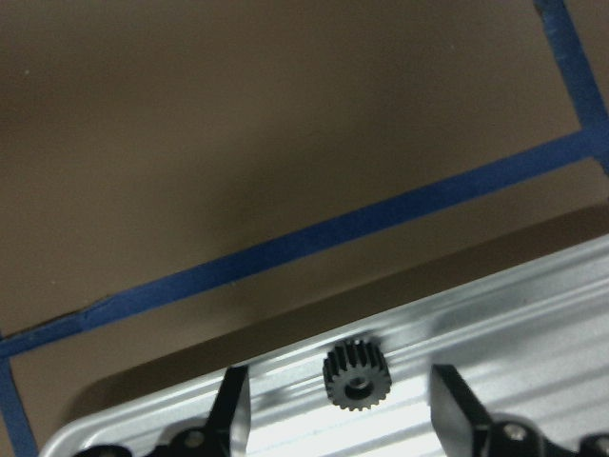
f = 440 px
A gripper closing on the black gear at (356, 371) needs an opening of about 2.0 cm.
